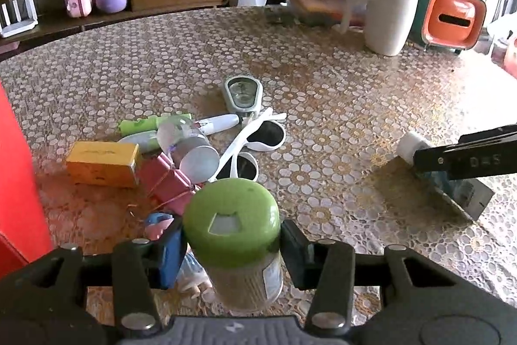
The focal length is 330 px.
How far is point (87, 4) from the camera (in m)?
1.47
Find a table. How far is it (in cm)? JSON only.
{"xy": [345, 102], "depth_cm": 41.3}
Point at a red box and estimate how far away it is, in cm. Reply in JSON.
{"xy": [15, 170], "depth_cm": 22.7}
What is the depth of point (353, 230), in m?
0.27
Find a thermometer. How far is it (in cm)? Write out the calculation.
Pixel: (243, 93)
Edges: (224, 95), (262, 95)
Span in the image = 262 - 224 = 38 px
Actual span ~ 4.6 cm
Depth = focal length * actual span / span in the image = 330 * 4.6 / 38 = 39.9 cm
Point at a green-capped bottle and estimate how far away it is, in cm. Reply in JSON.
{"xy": [235, 241], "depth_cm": 12.2}
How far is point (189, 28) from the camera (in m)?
0.58
